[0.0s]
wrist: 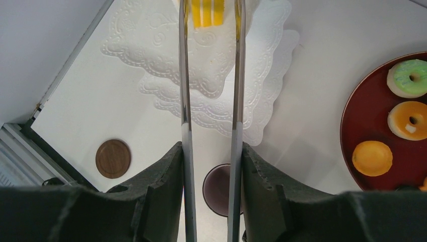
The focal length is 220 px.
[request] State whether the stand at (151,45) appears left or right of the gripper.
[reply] Pretty sure it's left.
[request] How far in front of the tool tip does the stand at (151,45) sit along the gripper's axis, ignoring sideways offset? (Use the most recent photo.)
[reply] Something like 12.6 centimetres.
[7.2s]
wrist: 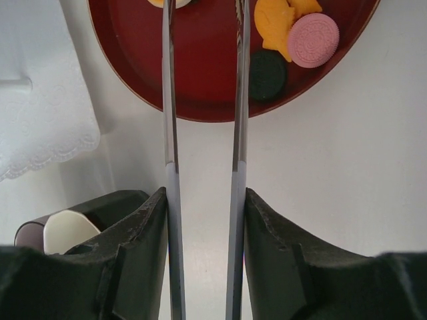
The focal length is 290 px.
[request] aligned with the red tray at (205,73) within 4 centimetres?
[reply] no
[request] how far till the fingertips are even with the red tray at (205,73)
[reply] Around 18.6 centimetres forward.
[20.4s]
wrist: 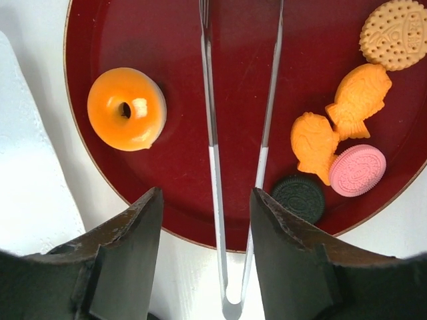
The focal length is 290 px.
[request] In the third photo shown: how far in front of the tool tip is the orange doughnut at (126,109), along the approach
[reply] Around 10.5 centimetres forward.
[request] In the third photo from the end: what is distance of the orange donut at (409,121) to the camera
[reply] Close to 36.9 centimetres.
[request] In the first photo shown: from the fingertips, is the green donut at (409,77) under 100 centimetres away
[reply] yes
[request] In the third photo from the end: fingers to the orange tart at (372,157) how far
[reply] approx 36.4 centimetres
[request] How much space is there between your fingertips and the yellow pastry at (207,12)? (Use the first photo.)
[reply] Distance is 13.2 centimetres.
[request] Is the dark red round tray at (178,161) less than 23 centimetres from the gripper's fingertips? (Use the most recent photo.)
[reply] yes
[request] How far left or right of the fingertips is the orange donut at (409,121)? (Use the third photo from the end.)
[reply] About 33.5 centimetres right.
